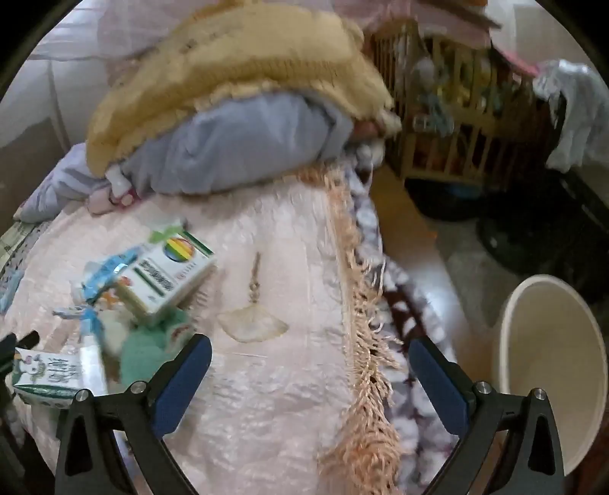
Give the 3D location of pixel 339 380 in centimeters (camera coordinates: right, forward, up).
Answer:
(2.2, 14.9, -7.6)

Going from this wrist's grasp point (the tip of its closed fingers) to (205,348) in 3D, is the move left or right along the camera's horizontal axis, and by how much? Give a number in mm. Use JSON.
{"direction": "left", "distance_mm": 50}

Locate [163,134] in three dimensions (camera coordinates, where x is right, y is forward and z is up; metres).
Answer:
(-0.248, 0.300, 0.233)

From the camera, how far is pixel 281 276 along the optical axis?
0.224 meters

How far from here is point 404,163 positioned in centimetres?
79.8

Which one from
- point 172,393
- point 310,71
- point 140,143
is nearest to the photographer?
point 172,393

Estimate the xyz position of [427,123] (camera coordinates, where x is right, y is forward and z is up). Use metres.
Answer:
(0.418, 0.622, 0.508)

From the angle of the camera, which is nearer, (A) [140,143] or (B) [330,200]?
(B) [330,200]

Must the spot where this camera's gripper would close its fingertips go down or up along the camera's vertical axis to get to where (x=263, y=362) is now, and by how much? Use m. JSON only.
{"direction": "down", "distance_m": 0.033}

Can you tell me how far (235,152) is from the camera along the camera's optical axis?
262 millimetres

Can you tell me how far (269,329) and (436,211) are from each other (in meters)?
1.001

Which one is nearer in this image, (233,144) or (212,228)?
(233,144)

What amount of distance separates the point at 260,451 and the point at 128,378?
10.3cm

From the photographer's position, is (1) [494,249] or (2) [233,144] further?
(1) [494,249]

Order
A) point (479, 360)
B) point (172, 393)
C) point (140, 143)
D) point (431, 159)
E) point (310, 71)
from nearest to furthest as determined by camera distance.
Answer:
1. point (172, 393)
2. point (479, 360)
3. point (310, 71)
4. point (140, 143)
5. point (431, 159)

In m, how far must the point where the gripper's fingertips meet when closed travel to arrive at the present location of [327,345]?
0.048

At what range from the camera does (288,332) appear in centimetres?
18.2

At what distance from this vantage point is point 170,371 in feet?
0.239

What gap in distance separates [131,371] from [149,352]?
2.1 cm

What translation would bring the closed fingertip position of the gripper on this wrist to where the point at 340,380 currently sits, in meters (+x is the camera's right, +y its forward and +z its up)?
(0.022, 0.019, -0.040)

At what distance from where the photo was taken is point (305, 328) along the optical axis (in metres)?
0.183

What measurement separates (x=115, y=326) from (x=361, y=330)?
0.217 meters

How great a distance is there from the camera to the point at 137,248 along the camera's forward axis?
10.76 inches

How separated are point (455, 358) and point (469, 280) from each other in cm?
80.1

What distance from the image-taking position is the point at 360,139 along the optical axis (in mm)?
337

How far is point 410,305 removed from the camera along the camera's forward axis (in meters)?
0.180

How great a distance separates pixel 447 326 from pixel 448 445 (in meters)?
0.106
